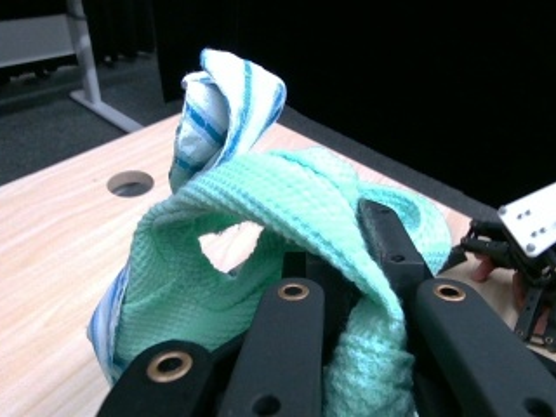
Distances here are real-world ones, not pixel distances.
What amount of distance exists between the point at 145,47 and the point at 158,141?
2.111 m

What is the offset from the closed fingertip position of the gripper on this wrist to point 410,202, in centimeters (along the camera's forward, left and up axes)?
(0.9, -2.3, 0.8)

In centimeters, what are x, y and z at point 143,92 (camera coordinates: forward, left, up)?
(196.1, 67.3, 58.4)

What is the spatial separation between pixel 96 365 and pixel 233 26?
4.481 feet

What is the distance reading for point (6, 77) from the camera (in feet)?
6.211

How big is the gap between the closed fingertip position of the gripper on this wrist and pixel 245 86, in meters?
0.063

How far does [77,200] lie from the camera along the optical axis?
42.0 cm

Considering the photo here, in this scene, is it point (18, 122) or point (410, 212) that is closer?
point (410, 212)

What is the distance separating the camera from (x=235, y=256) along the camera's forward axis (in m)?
0.389

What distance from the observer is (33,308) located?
322 millimetres

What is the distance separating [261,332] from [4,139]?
1.876 metres

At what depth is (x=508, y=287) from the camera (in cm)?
40.2

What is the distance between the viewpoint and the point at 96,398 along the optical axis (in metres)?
0.275

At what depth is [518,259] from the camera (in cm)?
33.3

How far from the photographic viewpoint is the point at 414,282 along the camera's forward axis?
0.259 feet

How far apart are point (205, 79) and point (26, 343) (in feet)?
0.904

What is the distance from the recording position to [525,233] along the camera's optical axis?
0.293m

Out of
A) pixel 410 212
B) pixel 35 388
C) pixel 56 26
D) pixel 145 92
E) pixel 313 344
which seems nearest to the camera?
pixel 313 344

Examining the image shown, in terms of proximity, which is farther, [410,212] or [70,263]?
[70,263]

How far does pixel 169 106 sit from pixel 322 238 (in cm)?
195.3

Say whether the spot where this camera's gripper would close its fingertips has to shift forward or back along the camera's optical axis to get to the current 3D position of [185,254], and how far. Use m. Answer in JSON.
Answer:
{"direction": "forward", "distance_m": 0.023}

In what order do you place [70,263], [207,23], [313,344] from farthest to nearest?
1. [207,23]
2. [70,263]
3. [313,344]

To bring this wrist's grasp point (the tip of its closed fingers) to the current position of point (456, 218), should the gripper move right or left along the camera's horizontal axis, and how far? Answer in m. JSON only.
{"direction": "right", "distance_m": 0.220}

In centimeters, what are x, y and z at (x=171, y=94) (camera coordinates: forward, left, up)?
(163.5, 44.7, 48.2)

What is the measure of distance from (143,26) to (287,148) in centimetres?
210.7

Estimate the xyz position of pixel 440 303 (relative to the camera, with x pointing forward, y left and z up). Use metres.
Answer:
(0.066, -0.029, -0.017)

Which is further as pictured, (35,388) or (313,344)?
(35,388)
